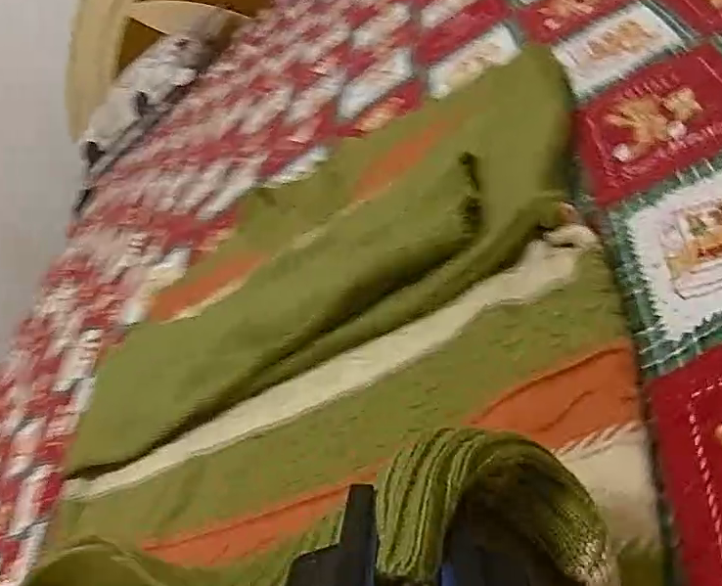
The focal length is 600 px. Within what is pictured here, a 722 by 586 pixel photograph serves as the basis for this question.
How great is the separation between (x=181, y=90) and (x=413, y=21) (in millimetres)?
1025

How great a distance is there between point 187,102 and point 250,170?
35.32 inches

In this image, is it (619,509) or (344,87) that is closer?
(619,509)

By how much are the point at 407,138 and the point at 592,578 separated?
0.34 m

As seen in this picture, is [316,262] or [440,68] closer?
[316,262]

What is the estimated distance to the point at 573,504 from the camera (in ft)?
0.41

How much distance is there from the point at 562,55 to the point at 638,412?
10.64 inches

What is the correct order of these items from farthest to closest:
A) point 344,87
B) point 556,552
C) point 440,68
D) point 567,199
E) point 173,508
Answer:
point 344,87 → point 440,68 → point 173,508 → point 567,199 → point 556,552

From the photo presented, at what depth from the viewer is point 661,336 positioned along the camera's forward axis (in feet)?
0.60

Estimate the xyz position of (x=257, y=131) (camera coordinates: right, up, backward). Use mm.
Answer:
(-126, 196, -709)

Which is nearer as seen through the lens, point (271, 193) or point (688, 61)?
point (688, 61)

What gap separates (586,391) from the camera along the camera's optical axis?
17.6 centimetres

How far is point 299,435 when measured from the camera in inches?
10.77

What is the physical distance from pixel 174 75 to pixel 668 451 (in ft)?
5.05

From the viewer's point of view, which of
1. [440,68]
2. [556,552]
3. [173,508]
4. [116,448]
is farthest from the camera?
[440,68]

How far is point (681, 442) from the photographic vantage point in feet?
0.51

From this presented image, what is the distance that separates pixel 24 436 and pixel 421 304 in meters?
0.64

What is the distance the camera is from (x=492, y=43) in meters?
0.43

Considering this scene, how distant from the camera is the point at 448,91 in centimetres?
42.7

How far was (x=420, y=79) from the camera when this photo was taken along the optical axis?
1.564ft

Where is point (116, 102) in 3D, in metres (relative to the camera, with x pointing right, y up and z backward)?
(-0.694, 0.551, -1.564)

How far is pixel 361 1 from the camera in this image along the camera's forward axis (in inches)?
33.25

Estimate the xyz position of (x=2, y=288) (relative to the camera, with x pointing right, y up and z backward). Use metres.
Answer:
(-1.378, 0.048, -2.033)
